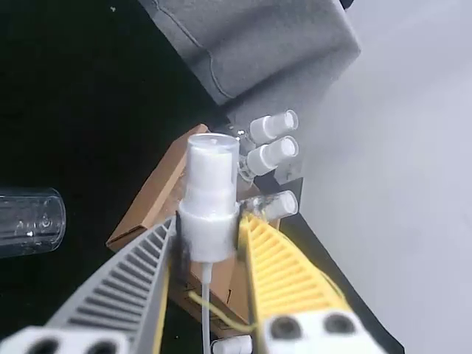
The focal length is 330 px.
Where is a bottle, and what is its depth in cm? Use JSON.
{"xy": [264, 158], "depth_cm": 27.8}
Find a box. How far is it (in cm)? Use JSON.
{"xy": [156, 202], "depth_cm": 26.8}
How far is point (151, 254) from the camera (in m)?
0.105
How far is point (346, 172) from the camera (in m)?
1.228
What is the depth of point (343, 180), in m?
1.225
